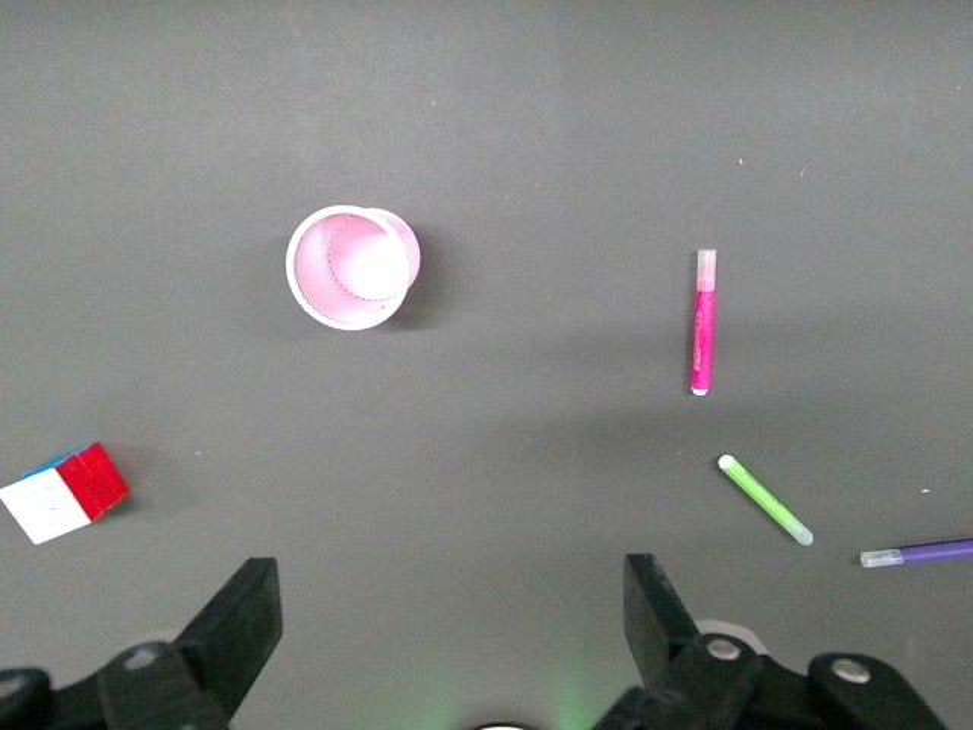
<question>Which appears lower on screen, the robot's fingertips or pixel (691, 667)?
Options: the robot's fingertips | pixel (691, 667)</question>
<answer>pixel (691, 667)</answer>
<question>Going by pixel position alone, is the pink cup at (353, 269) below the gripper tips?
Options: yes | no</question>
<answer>no</answer>
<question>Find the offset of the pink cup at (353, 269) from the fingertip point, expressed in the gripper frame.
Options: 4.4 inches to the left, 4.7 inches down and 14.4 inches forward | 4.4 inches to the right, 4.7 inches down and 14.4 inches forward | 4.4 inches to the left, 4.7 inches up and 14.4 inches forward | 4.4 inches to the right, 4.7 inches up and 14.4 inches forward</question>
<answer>4.4 inches to the left, 4.7 inches up and 14.4 inches forward</answer>
